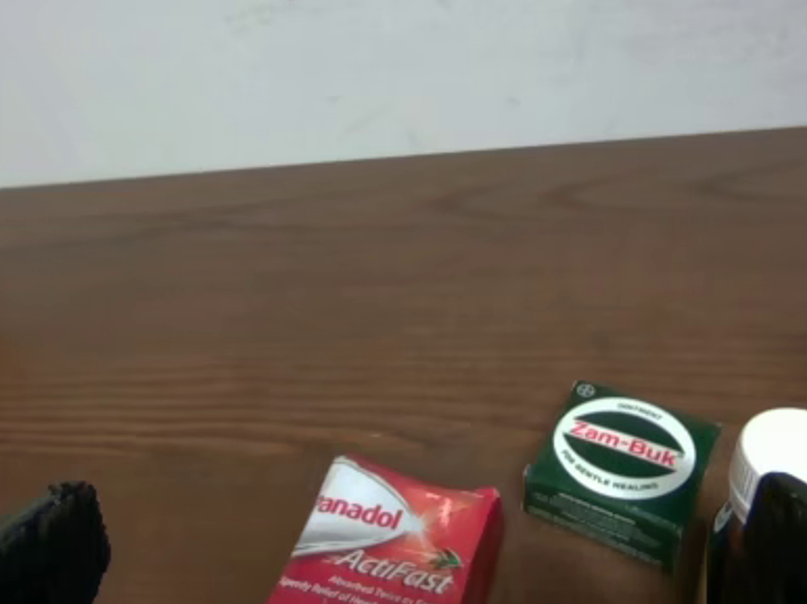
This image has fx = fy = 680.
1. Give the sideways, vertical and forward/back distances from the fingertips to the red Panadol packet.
Left: 0.5 centimetres, down: 12.0 centimetres, forward: 9.0 centimetres
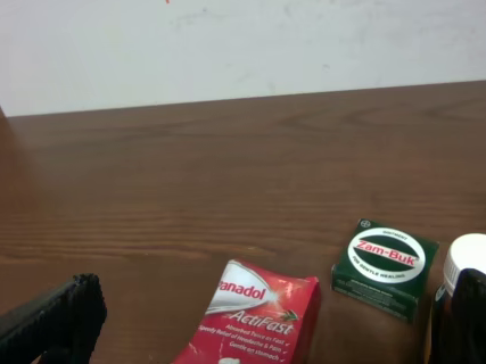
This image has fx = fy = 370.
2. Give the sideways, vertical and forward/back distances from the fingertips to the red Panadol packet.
Left: 0.4 centimetres, down: 12.0 centimetres, forward: 9.3 centimetres
